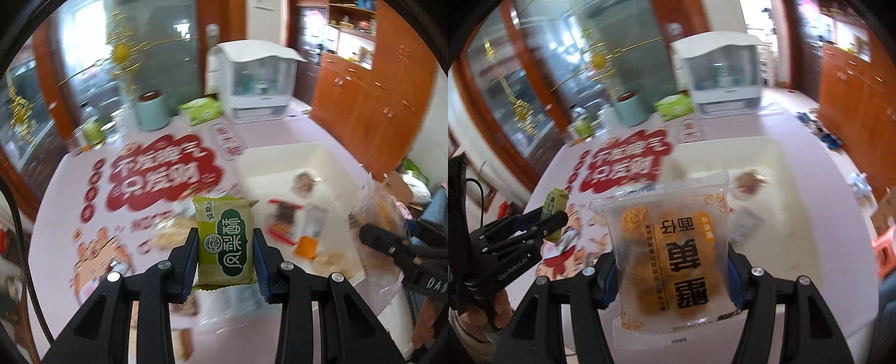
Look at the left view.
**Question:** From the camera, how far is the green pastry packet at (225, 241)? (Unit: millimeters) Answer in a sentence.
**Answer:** The green pastry packet at (225, 241) appears at a camera distance of 106 millimeters.

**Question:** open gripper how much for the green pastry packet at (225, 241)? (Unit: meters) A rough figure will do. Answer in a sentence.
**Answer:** Side to side, the width of the green pastry packet at (225, 241) is about 0.03 meters.

